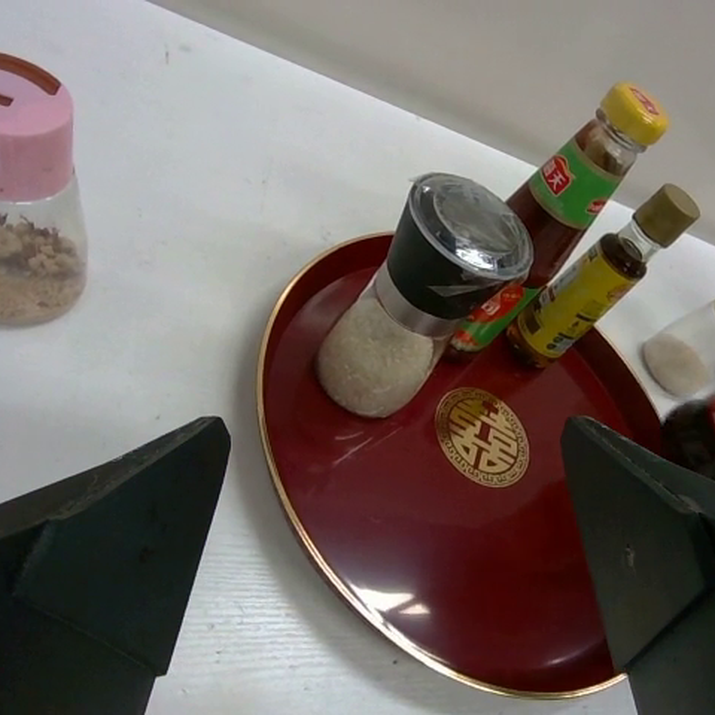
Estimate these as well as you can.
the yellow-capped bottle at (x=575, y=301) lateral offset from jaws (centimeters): right: 11
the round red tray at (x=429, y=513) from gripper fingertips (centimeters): 18
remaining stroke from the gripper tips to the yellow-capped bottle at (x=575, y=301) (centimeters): 19
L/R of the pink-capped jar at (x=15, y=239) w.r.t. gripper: left
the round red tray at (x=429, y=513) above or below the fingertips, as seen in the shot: below
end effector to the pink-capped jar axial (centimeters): 11
